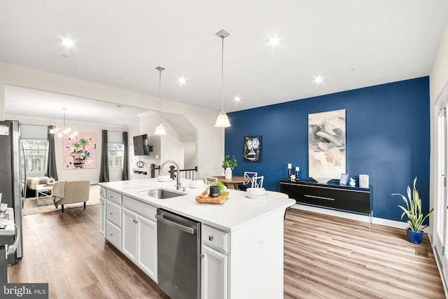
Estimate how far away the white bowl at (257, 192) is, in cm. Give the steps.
Edges: (246, 192), (266, 192)
True size ≈ 21.4 cm
Size in the image = 266 - 246 = 20 px
Focal length ≈ 210 px
Depth = focal length · true size / size in the image = 210 · 21.4 / 20 = 224.7 cm
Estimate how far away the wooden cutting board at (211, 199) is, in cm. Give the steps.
Edges: (195, 197), (227, 198)
True size ≈ 30.9 cm
Size in the image = √((227 - 195)² + (198 - 197)²) = 32 px
Depth = focal length · true size / size in the image = 210 · 30.9 / 32 = 202.8 cm
